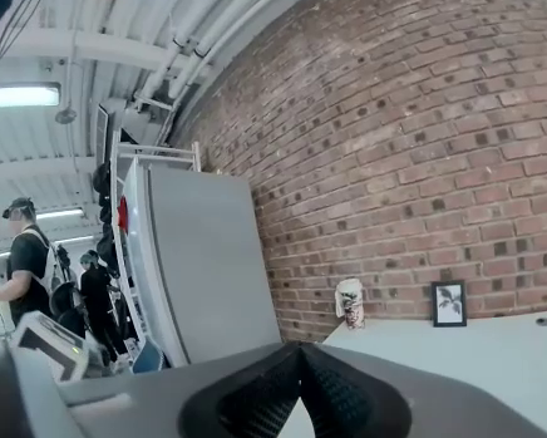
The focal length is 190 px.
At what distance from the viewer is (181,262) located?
2.171 feet

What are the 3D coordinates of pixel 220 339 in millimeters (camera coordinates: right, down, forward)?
(-229, 474, 668)

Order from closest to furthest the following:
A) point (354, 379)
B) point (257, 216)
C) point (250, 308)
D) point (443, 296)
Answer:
point (354, 379) < point (443, 296) < point (250, 308) < point (257, 216)

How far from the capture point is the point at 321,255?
79.0 cm

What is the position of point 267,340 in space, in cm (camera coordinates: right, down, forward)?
(-4.2, 59.6, 82.4)

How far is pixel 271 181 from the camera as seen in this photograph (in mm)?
985

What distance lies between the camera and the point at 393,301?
1.878 ft

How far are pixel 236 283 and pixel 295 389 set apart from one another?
0.76 metres

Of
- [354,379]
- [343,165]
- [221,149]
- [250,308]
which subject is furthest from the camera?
[221,149]

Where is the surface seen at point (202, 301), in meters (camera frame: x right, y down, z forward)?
(-0.279, 0.307, 0.673)

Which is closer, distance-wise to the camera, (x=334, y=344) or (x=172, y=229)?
(x=334, y=344)

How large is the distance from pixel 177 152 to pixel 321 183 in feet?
3.57

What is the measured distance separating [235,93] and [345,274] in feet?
4.24

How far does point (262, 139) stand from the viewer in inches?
40.24

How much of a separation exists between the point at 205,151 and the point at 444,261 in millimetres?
1621

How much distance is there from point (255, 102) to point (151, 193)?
2.559 feet

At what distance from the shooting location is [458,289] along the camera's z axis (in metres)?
0.41

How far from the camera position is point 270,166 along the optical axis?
0.99 meters

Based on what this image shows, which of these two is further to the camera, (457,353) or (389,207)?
(389,207)

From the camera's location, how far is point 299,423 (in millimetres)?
251

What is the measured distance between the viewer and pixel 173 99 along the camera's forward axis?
1.50m

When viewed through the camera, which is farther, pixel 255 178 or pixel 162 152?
pixel 162 152

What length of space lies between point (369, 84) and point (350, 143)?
252 millimetres
